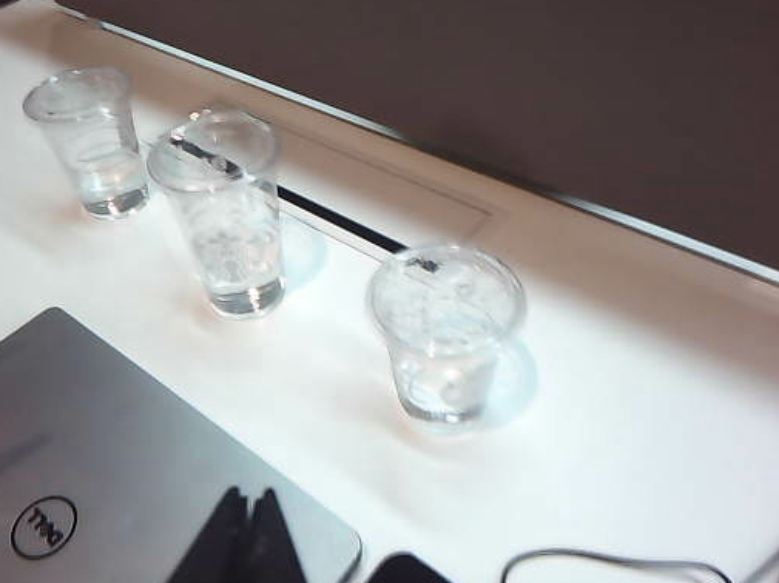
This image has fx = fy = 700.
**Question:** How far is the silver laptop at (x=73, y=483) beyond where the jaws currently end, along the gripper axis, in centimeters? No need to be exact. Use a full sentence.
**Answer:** The axial distance from the jaws to the silver laptop at (x=73, y=483) is 24 centimeters.

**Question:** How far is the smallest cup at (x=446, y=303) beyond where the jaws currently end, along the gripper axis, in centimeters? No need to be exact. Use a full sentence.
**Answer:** The axial distance from the jaws to the smallest cup at (x=446, y=303) is 28 centimeters.

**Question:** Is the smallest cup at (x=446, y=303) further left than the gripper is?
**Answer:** No.

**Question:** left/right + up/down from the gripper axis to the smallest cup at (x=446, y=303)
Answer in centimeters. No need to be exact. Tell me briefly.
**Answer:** The gripper should go 8 centimeters right and 17 centimeters down.

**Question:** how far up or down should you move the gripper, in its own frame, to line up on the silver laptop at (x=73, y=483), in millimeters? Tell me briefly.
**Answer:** You'd move 285 millimeters down.

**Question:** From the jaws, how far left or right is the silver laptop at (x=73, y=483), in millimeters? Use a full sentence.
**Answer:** To be in line with the silver laptop at (x=73, y=483), the fingertips should slide 155 millimeters left.

